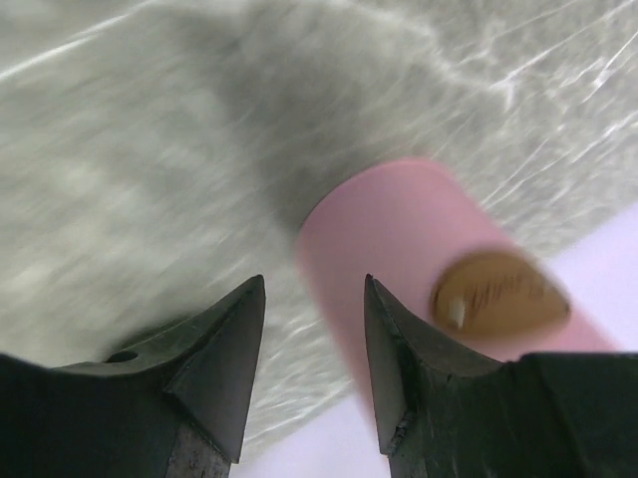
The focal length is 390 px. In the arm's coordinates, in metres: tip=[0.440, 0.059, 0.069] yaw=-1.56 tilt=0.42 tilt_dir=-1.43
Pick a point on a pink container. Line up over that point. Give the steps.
Pink container: at (397, 223)
Spot straight below the gripper: (269, 199)
Error right in the image ≈ 0.047 m
Error up in the image ≈ -0.001 m
Image right, in the arm's axes = (cos(yaw), sin(yaw)) = (cos(-1.56), sin(-1.56)) = (0.011, -1.000)
Image up, in the arm's axes = (-sin(yaw), cos(yaw)) = (1.000, 0.011)
Move = error right × image right + error up × image up = 0.047 × (0.011, -1.000) + (-0.001) × (1.000, 0.011) = (0.000, -0.047) m
Goal = tip + move = (0.440, 0.059) + (0.000, -0.047) = (0.440, 0.012) m
Distance to move = √(0.000² + (-0.047)²) = 0.047 m
Lined up to begin with (within 0.02 m)? 0.047 ≥ 0.02, so no
